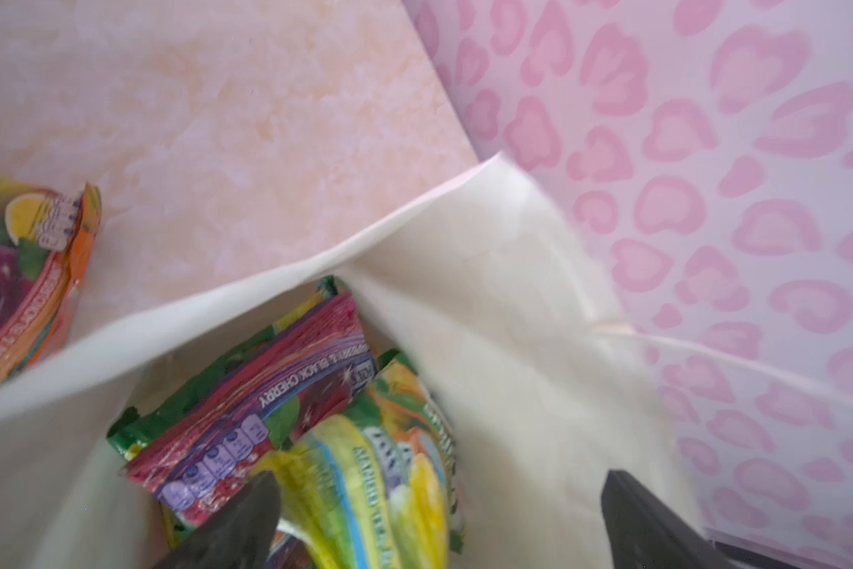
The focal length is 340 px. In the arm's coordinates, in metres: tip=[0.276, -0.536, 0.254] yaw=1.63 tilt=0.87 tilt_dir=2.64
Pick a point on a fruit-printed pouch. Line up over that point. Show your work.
Fruit-printed pouch: at (300, 380)
Going straight down, the gripper lands at: (361, 457)
Error right in the picture ≈ -0.016 m
Error up in the picture ≈ 0.030 m
Picture right, in the arm's axes = (cos(yaw), sin(yaw)) = (cos(1.63), sin(1.63)) = (-0.059, 0.998)
Picture up, in the arm's axes = (-sin(yaw), cos(yaw)) = (-0.998, -0.059)
Move = error right × picture right + error up × picture up = -0.016 × (-0.059, 0.998) + 0.030 × (-0.998, -0.059) = (-0.029, -0.018) m
Target = tip + move = (0.276, -0.536) + (-0.029, -0.018) = (0.247, -0.554) m
Length of the move = √((-0.029)² + (-0.018)²) = 0.034 m
Lined up to begin with (within 0.02 m)? 0.034 ≥ 0.02, so no
